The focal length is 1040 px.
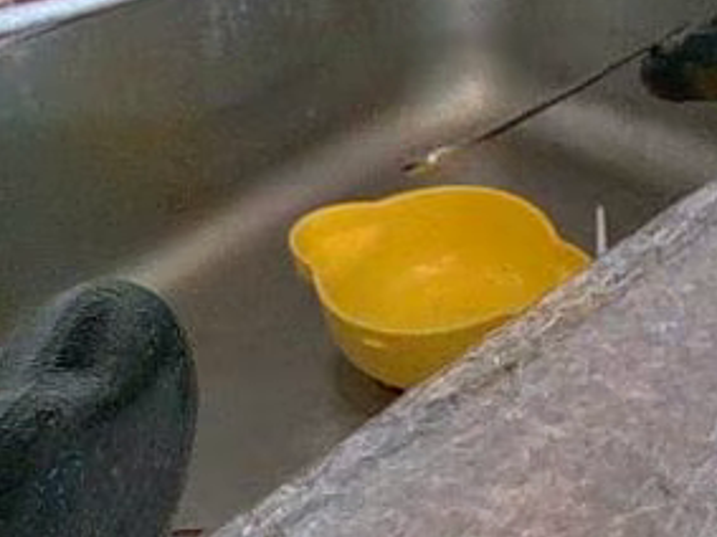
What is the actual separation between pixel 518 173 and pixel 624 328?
1.231 ft

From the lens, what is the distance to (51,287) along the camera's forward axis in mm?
487

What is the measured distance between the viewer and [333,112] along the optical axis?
0.564m

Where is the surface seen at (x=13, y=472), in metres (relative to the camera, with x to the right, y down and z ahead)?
(-0.024, 0.014, 0.072)

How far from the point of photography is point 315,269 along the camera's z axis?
17.35 inches

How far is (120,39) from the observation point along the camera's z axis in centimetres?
47.5

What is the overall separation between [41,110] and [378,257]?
0.161 m

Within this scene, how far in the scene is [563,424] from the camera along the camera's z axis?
0.176m

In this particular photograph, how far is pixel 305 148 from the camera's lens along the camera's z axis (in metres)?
0.559

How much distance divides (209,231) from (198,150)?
0.137 feet

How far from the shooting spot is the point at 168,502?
9.5 cm

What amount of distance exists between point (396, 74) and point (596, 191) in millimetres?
133

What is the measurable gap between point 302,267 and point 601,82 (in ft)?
0.704

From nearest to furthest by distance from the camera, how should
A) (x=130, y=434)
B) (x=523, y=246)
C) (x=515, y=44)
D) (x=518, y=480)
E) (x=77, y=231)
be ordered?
(x=130, y=434)
(x=518, y=480)
(x=523, y=246)
(x=77, y=231)
(x=515, y=44)

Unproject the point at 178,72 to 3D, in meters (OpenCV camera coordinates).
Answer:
(-0.085, -0.093, 0.498)

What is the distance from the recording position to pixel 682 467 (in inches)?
6.43

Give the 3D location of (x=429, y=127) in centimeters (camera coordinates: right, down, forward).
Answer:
(4.2, -8.0, 58.9)

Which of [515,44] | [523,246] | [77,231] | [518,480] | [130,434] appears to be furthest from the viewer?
[515,44]

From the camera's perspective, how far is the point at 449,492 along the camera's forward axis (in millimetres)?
169

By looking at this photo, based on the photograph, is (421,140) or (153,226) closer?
(153,226)

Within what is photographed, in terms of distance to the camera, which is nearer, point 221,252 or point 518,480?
point 518,480

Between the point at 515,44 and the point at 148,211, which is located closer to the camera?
the point at 148,211
